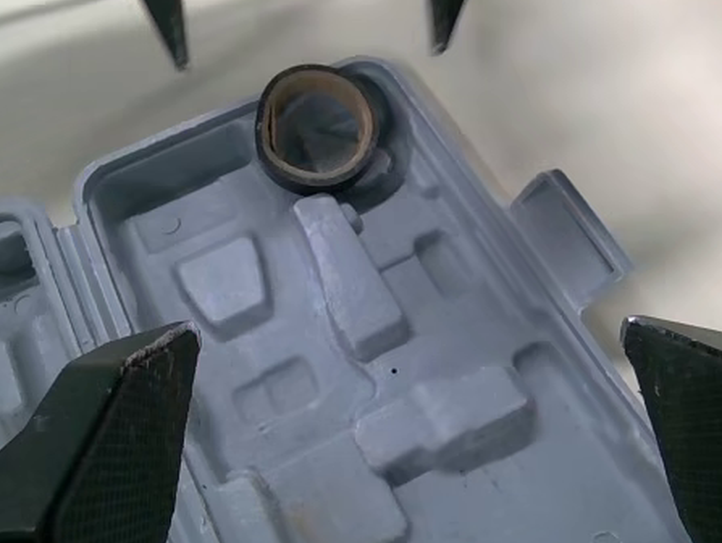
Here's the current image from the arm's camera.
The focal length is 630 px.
distance from camera to the spot at 449,282 in mm?
Estimated at 200 millimetres.
So which is further, the spot at 441,327 or the spot at 131,353?
My answer is the spot at 441,327.
Give the depth of the spot at 635,231 relative to the camera. Answer in mm.
213 millimetres from the camera.
How far is the spot at 608,264 from where the picture was taken in mm?
It's roughly 184 millimetres from the lens.
How far apart, point to point, are the spot at 441,327 and the spot at 131,353 in mm?
Around 126 millimetres, point to point.
How far does the spot at 325,92 lie from the point of view of this shot in mm?
I'd estimate 223 millimetres.
What's the distance from my viewpoint to the spot at 658,387 in mm?
Maybe 92 millimetres.
